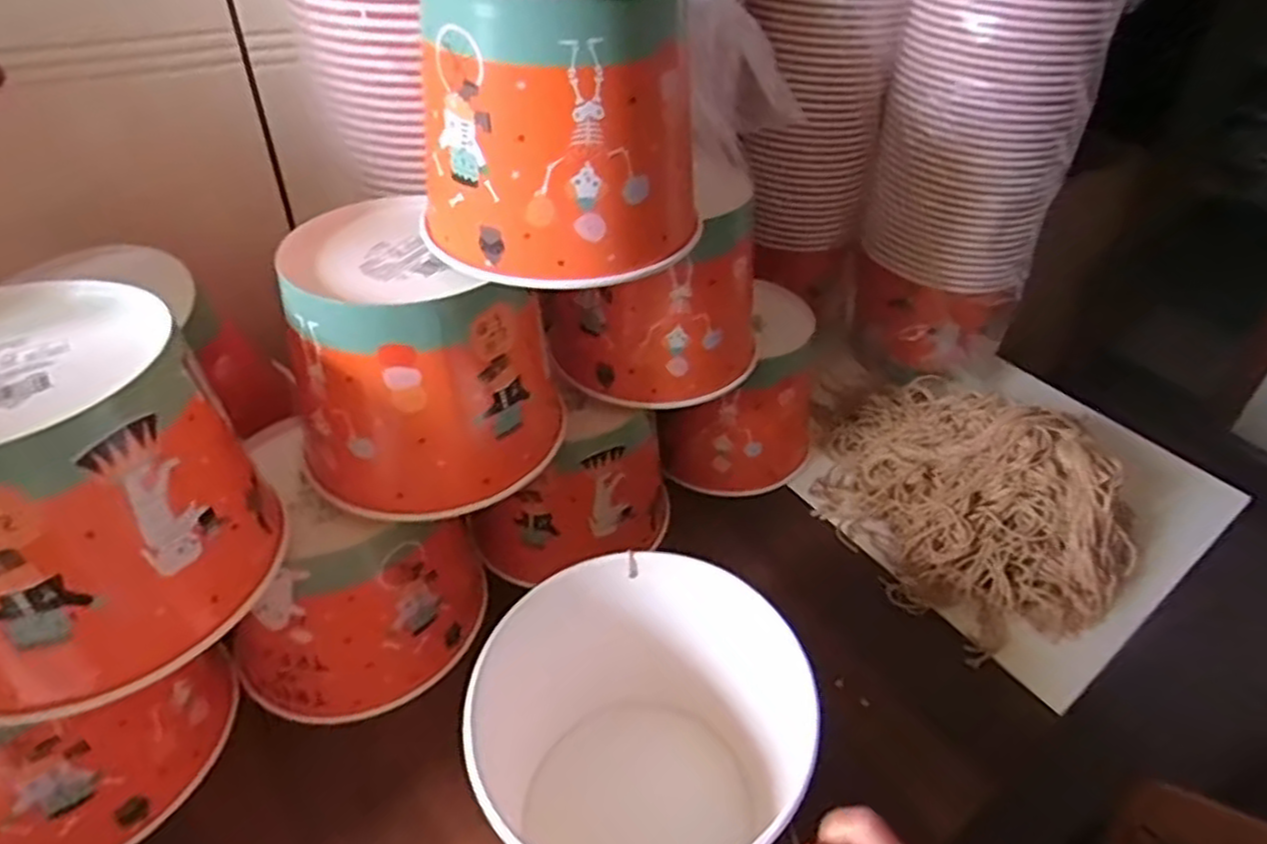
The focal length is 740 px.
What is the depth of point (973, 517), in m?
0.574
